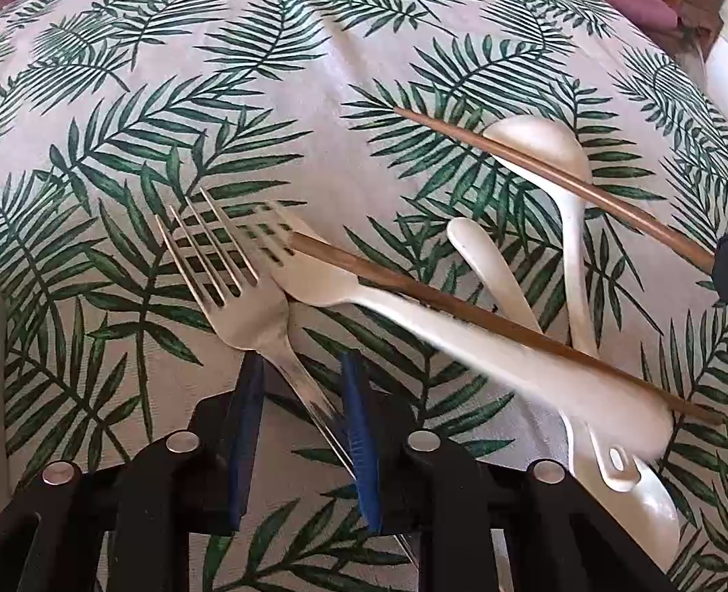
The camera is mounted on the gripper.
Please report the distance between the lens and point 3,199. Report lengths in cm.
It's roughly 14.8cm from the lens.
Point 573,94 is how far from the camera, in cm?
21.7cm, roughly.
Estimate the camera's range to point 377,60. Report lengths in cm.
The depth is 20.8cm.
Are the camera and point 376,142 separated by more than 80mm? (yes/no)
yes
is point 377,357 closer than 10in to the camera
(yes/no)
yes
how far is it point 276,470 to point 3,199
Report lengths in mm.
~189mm
